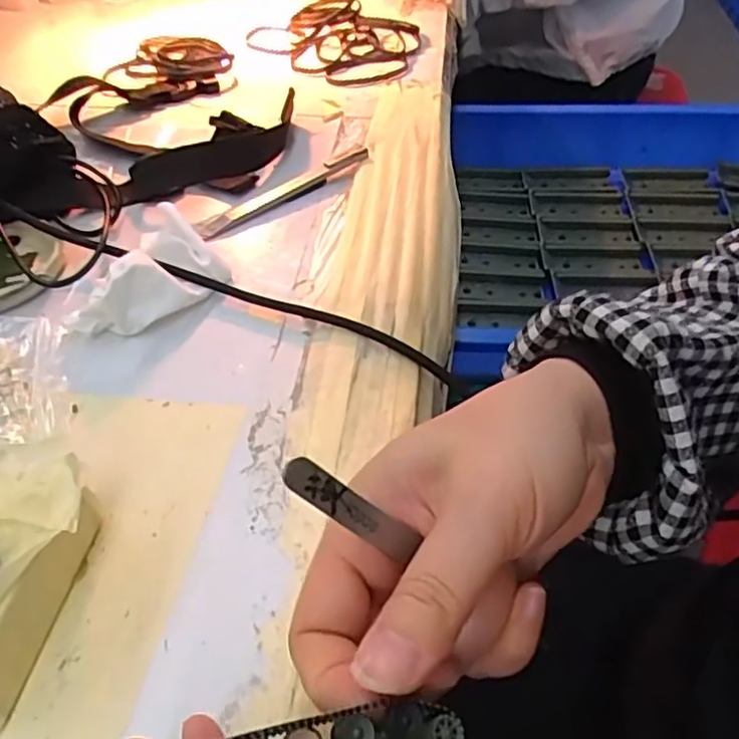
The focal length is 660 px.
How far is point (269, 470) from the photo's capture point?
0.279m

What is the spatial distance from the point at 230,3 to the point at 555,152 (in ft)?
1.318

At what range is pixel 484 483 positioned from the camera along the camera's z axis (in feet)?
0.586

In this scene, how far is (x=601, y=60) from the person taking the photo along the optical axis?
1.008m

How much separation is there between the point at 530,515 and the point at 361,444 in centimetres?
11.9

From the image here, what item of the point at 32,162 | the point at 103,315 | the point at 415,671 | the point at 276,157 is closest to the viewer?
the point at 415,671

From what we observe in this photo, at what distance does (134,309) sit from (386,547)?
0.204 metres

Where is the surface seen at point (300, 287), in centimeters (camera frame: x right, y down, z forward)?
(-3.8, -4.5, 36.3)

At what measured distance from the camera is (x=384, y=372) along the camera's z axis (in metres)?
0.313

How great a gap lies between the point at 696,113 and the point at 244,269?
59.8cm

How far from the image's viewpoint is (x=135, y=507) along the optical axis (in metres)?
0.266

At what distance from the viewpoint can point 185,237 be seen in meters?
0.364

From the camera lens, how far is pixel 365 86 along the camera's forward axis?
53.0cm

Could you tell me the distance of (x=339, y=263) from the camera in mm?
367

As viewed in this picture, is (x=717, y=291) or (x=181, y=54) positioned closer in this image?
(x=717, y=291)

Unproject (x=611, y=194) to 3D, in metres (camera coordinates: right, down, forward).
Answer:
(0.263, -0.190, 0.710)

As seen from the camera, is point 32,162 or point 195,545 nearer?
point 195,545

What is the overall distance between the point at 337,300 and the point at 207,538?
143mm

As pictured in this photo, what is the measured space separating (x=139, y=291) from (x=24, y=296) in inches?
2.70

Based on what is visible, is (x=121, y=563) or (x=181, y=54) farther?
(x=181, y=54)

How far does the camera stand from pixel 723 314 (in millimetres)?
287

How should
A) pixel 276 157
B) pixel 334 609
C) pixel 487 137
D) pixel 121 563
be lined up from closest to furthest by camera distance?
pixel 334 609 → pixel 121 563 → pixel 276 157 → pixel 487 137

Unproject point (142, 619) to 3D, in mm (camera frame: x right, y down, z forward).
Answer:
(-82, 90, 236)
